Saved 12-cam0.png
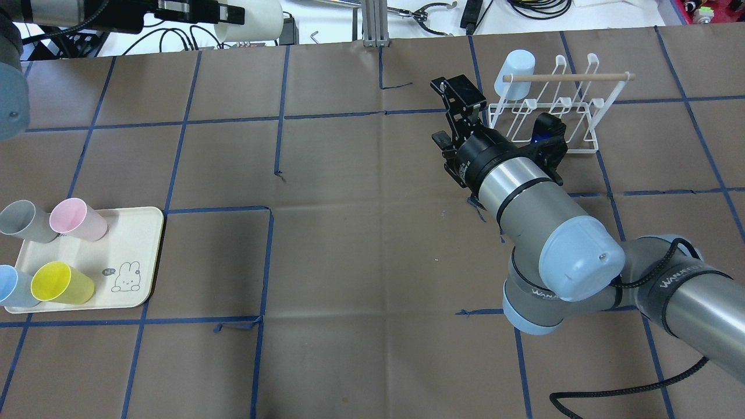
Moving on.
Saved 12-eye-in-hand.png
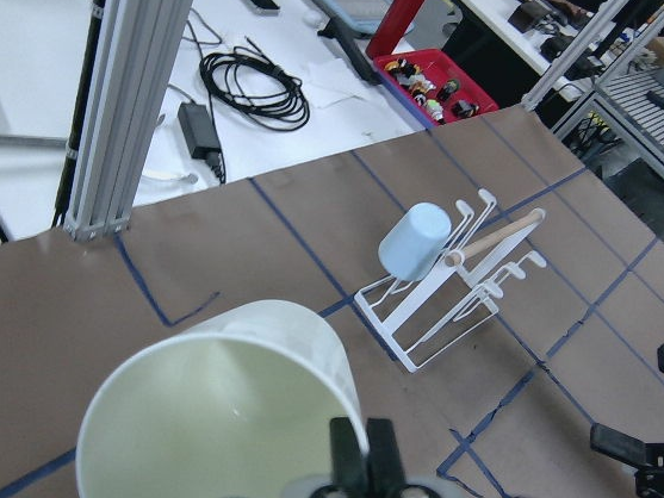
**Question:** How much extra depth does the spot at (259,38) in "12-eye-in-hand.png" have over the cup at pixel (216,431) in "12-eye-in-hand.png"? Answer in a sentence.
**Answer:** The spot at (259,38) in "12-eye-in-hand.png" is 40 in farther back.

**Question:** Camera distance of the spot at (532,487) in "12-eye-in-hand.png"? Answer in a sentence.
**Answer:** Its depth is about 28 in.

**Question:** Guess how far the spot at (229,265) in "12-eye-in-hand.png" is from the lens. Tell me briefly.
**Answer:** 28 in from the camera.

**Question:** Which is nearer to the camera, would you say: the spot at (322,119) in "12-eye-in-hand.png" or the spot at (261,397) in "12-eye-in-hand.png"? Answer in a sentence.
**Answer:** The spot at (261,397) in "12-eye-in-hand.png" is nearer the lens.

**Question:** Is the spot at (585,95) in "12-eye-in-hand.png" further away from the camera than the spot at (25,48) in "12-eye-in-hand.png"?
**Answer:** yes

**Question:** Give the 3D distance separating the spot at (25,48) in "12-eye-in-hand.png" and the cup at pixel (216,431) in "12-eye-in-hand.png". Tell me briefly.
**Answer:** roughly 36 in

